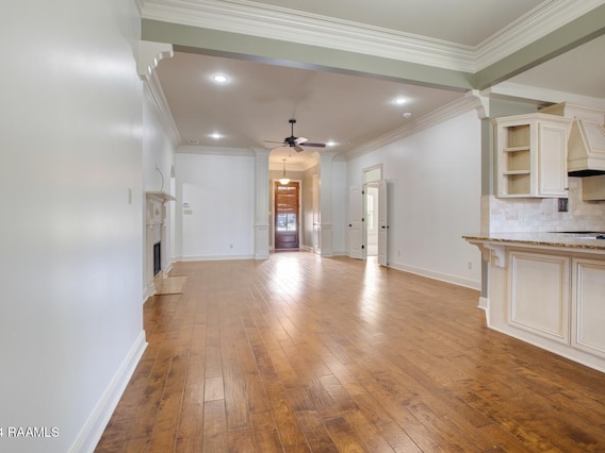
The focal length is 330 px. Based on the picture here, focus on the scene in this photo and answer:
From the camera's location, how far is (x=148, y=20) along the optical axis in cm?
284

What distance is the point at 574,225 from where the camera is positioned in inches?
174

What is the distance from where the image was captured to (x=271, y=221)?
11844 millimetres

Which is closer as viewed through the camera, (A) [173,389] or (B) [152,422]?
(B) [152,422]

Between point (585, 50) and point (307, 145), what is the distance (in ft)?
13.5

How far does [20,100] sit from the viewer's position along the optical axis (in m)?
1.01

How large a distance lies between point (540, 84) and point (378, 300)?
333cm

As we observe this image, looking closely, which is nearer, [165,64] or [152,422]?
[152,422]

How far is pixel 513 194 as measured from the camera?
389 cm

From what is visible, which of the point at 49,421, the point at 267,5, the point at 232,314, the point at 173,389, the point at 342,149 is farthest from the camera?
the point at 342,149

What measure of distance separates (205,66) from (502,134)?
3652 millimetres

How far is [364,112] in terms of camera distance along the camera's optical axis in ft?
18.8

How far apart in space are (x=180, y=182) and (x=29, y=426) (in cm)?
786

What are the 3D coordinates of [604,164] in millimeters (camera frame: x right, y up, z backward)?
(3678, 759, -3951)

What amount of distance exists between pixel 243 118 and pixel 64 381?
18.0 ft

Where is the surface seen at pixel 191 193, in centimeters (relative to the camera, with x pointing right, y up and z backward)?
(-287, 86, -843)

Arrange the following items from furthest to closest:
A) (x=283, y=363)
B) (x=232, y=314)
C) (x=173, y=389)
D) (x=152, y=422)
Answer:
(x=232, y=314), (x=283, y=363), (x=173, y=389), (x=152, y=422)

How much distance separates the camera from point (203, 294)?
4759 mm

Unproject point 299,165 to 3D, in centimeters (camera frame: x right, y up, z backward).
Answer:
(-9, 218, -1164)

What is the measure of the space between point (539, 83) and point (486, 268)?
7.60 ft

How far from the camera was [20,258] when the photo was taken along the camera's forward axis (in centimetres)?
101

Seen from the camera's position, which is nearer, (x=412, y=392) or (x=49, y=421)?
(x=49, y=421)

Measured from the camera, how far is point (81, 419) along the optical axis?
1.46 m
